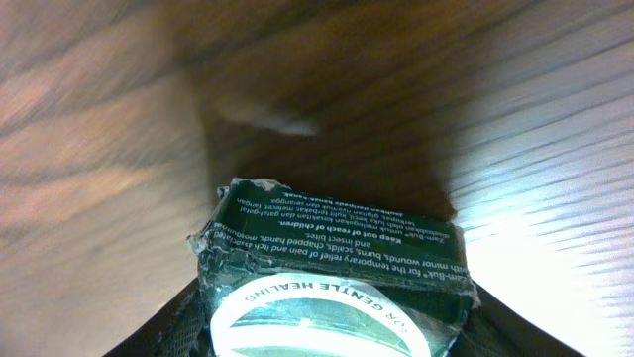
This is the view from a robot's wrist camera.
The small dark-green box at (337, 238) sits 3 cm from the gripper's fingertips.
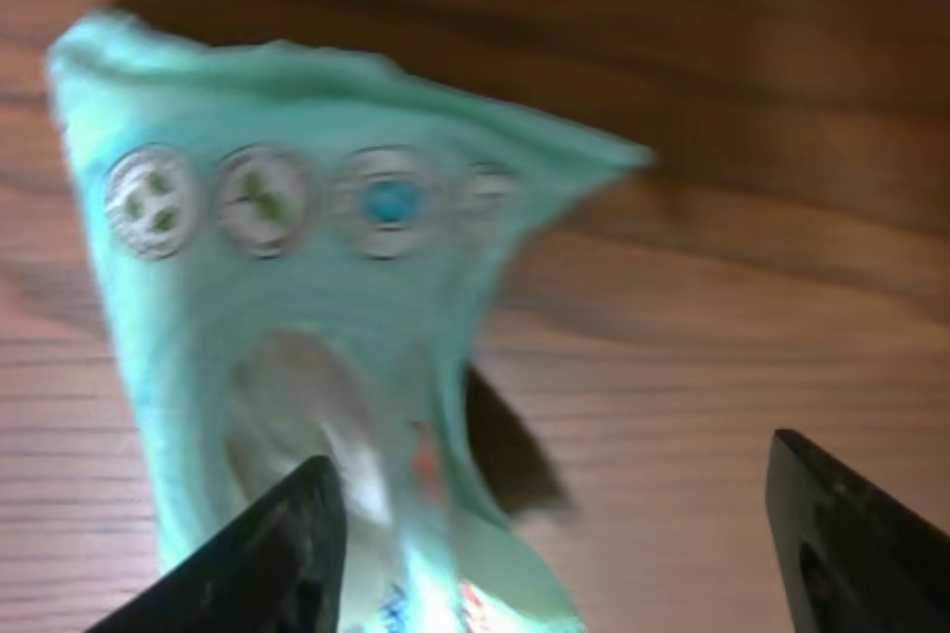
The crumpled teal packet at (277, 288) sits 5 cm from the gripper's fingertips.
